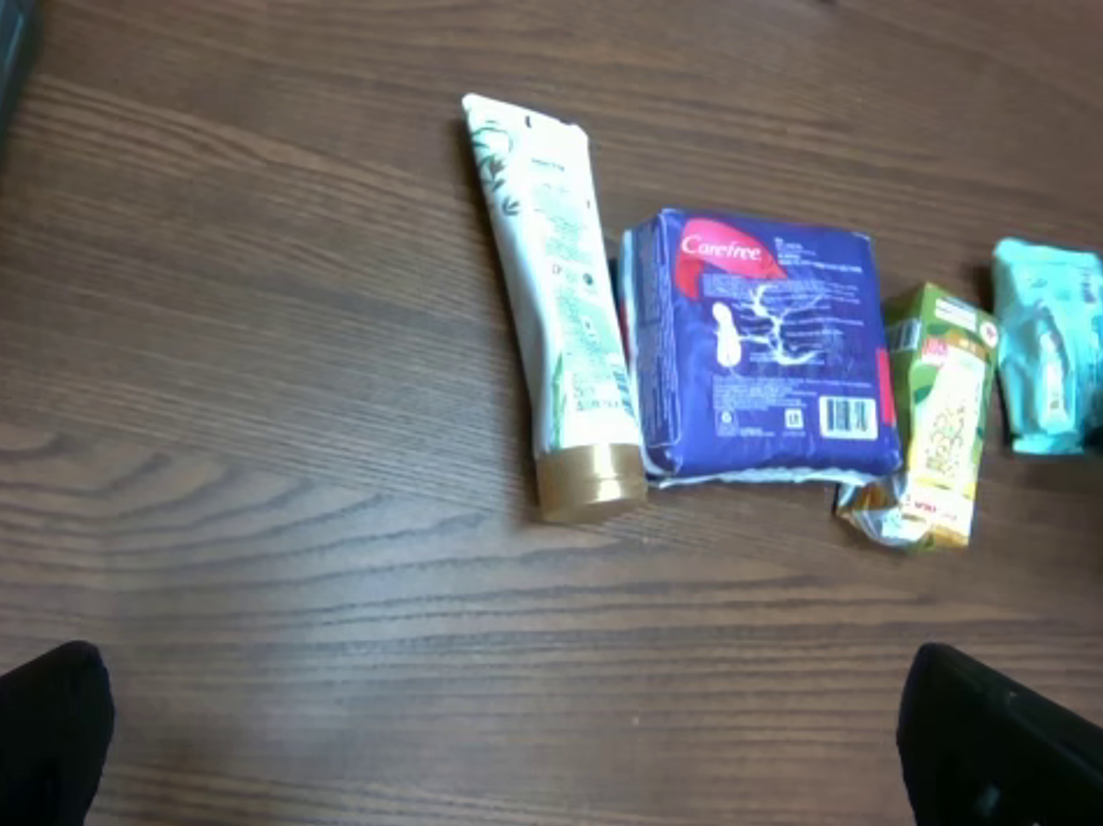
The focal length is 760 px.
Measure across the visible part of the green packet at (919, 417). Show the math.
Real size ≈ 14.0 cm
Opposite edges: (898, 547), (941, 290)
Size in pixels = sqrt((941 - 898)^2 + (547 - 290)^2) = 261 px
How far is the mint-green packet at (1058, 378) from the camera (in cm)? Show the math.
Real size ≈ 12.5 cm
Opposite edges: (1044, 247), (1067, 452)
Size in pixels = sqrt((1067 - 1044)^2 + (452 - 247)^2) = 206 px
Depth = focal length * real size / size in pixels = 760 * 12.5 / 206 = 46.1 cm
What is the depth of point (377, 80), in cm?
39.1
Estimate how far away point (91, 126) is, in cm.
34.5
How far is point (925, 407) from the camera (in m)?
0.38
